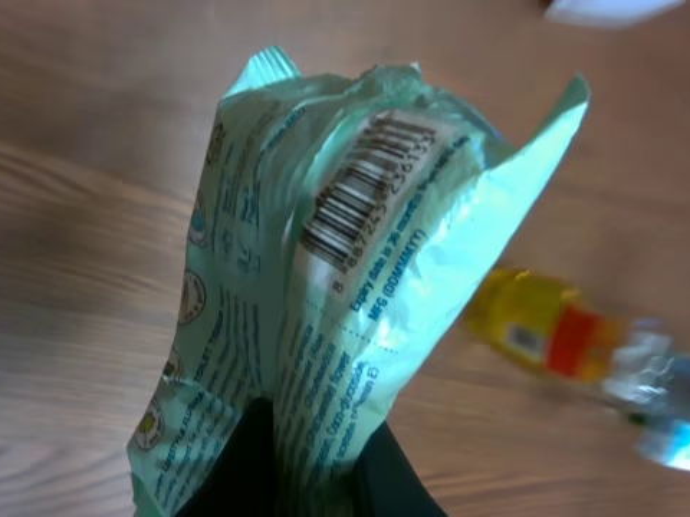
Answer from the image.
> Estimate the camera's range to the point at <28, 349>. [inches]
Its depth is about 9.4 in.
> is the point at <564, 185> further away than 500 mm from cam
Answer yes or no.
no
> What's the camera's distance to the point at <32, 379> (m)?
It's 0.244 m away.
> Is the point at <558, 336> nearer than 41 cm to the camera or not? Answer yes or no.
yes
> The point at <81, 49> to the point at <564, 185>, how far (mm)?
Somewhere around 343 mm.
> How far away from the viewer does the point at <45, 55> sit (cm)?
21.5 cm or so.
